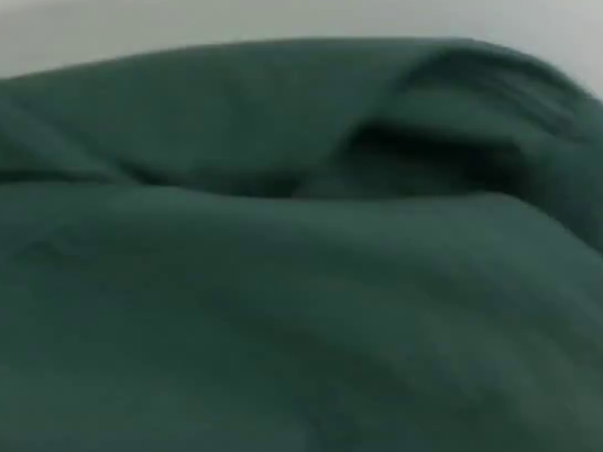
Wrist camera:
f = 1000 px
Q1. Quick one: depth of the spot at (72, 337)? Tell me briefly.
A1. The distance between the lens and the spot at (72, 337) is 271 mm.

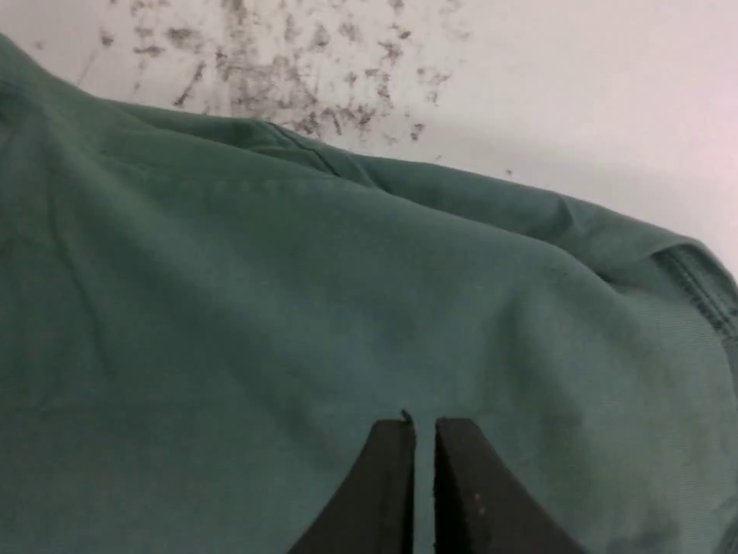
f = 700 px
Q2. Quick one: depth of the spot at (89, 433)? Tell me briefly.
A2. The distance between the lens and the spot at (89, 433) is 265 mm.

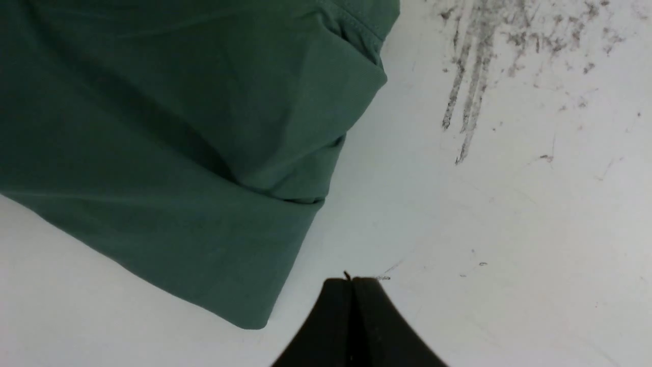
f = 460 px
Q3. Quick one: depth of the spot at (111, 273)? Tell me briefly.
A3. The distance between the lens and the spot at (111, 273) is 317 mm.

